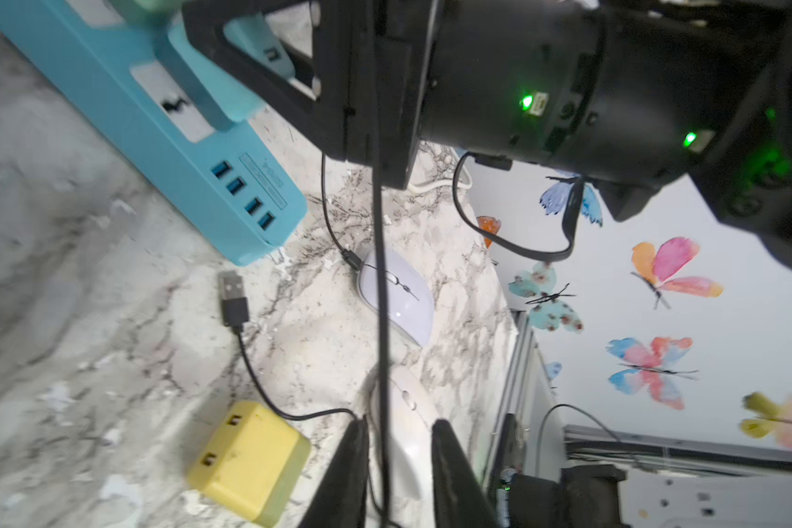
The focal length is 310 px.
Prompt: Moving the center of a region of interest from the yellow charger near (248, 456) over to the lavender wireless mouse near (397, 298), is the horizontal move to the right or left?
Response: right

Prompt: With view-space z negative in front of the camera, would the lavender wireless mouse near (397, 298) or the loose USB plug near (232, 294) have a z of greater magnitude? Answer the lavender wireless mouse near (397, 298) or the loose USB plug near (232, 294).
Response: the lavender wireless mouse

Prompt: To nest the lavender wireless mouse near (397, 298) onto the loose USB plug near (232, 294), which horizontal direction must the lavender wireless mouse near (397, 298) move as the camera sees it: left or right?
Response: left

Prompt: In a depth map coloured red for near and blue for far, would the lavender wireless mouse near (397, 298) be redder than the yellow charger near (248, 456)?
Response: no

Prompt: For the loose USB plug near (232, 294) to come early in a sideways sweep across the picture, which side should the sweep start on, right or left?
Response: left

